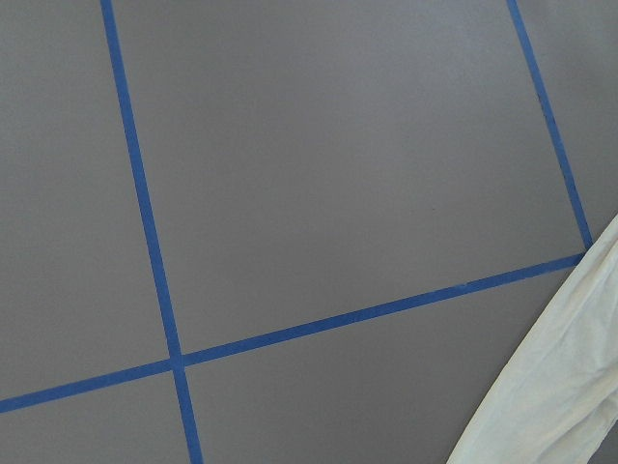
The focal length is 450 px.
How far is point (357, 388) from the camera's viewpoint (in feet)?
1.294

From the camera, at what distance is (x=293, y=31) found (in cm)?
43.6

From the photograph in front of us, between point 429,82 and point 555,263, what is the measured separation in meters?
0.212

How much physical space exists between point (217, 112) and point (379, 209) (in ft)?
0.573

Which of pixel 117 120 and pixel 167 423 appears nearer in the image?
pixel 167 423

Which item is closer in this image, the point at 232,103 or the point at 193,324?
the point at 193,324

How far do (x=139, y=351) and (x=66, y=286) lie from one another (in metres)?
0.084

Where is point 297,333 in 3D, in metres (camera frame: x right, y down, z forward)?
(-0.010, 0.088, 0.396)

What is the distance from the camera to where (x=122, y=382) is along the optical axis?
1.236 ft

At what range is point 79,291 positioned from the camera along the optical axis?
15.11 inches

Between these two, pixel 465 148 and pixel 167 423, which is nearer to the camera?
pixel 167 423

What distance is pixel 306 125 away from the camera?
0.423 m

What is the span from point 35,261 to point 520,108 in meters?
0.474

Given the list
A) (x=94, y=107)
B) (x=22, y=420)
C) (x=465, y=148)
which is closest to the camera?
(x=22, y=420)

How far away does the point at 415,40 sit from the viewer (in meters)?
0.447

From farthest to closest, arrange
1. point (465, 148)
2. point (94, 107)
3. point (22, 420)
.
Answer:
point (465, 148)
point (94, 107)
point (22, 420)

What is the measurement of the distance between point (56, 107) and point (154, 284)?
184 mm

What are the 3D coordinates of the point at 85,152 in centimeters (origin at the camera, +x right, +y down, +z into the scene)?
(-20.0, -7.4, 40.1)

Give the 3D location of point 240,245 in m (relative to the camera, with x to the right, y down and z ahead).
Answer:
(-0.061, 0.009, 0.402)

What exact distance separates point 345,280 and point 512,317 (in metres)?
0.160

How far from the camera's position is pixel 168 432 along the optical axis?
375mm

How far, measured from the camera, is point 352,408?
1.285 feet

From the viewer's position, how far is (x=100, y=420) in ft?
1.219
